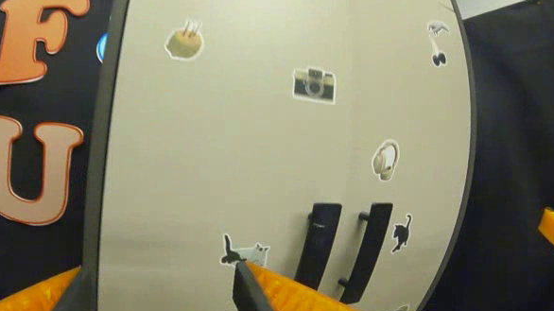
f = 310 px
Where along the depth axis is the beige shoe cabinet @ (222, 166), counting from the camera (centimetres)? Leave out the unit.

29

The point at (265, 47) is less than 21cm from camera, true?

no

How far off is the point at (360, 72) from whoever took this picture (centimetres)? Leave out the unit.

36

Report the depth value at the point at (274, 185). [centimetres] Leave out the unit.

32

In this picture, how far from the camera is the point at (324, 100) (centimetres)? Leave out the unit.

34

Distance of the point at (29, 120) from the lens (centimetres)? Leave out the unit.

53

